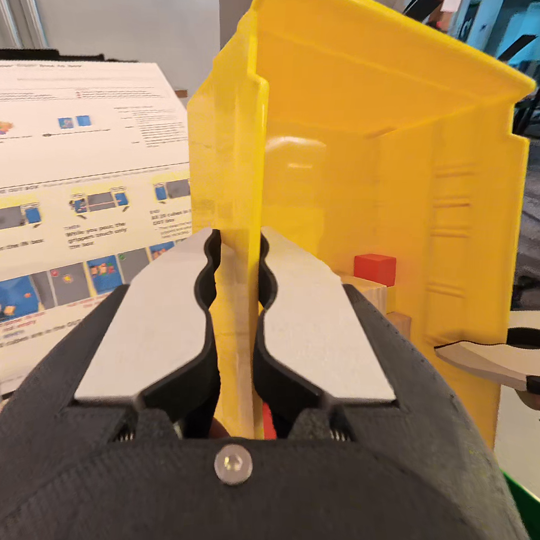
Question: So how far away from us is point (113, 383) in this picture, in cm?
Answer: 6.3 centimetres.

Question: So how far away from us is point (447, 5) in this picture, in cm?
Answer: 347.6 centimetres.

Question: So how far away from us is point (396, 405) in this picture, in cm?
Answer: 6.7 centimetres.

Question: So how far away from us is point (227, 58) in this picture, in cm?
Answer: 12.1 centimetres.

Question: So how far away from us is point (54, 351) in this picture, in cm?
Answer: 6.8 centimetres.

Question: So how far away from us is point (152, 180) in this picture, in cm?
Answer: 33.6 centimetres.

